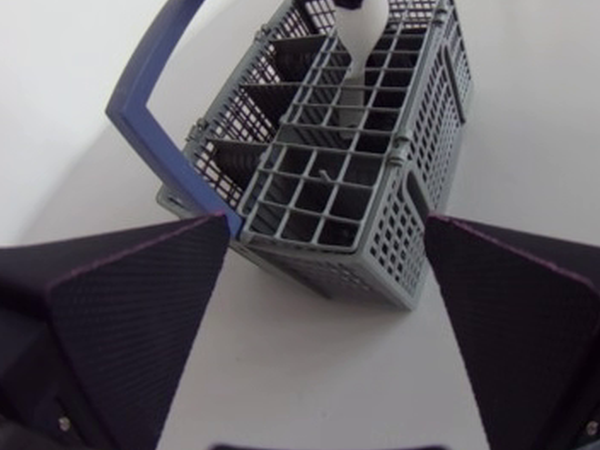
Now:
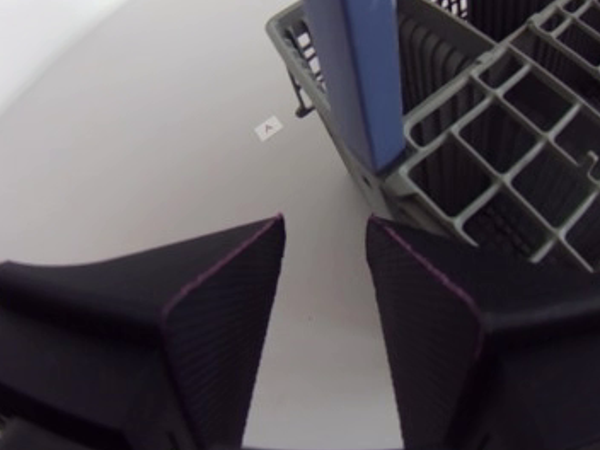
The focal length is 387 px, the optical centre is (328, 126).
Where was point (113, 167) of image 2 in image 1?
hidden
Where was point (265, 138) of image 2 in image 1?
hidden
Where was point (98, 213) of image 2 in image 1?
hidden
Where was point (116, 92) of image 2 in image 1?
[97, 226]
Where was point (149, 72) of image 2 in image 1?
[117, 206]
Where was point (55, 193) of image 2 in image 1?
hidden
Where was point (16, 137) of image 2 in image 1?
hidden
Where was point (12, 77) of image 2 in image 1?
[13, 223]
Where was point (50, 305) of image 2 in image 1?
on the gripper
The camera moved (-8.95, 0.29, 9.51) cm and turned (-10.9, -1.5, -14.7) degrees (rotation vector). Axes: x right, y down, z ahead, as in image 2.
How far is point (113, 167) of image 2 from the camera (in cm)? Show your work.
In image 1: hidden, so can't triangulate
Depth by eye ~ 30.3 cm
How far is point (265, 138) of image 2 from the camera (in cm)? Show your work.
In image 1: hidden, so can't triangulate
Depth by eye ~ 27.3 cm
